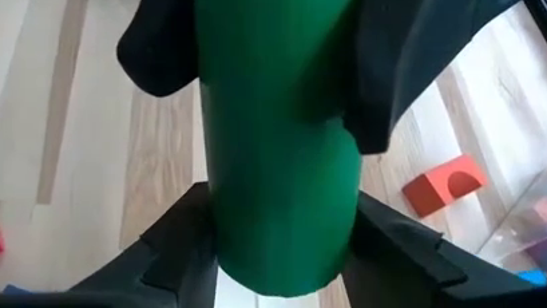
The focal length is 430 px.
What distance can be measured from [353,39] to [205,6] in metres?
0.022

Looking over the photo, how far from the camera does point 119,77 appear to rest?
12.50 inches

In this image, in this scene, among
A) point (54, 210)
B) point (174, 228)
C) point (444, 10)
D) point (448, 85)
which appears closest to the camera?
point (444, 10)

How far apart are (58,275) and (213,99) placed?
0.711 ft

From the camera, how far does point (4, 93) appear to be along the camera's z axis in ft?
0.903

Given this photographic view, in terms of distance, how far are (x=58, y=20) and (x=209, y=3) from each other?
31.3 centimetres

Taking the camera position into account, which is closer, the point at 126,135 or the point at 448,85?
the point at 126,135

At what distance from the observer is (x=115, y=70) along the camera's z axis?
31.8 centimetres

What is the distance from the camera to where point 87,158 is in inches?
10.95

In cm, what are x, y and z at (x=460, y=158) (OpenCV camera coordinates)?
(15.5, 0.3, 37.7)

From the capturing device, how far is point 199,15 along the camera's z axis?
0.064m

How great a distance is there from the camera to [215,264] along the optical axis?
94mm

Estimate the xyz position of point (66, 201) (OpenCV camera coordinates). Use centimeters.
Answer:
(-12.7, 2.9, 26.0)

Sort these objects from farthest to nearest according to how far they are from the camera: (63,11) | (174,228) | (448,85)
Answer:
(448,85) > (63,11) > (174,228)

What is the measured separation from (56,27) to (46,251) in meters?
0.172

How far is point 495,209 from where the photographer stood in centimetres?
40.9

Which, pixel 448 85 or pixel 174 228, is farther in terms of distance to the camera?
pixel 448 85

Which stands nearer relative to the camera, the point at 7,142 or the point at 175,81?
the point at 175,81

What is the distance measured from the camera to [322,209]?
7.8 cm

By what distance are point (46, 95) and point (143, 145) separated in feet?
0.246

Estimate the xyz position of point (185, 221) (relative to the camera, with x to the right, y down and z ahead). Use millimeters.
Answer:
(-17, 13, 82)

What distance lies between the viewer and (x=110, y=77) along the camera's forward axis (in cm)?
31.4

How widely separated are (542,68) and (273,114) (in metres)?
0.619
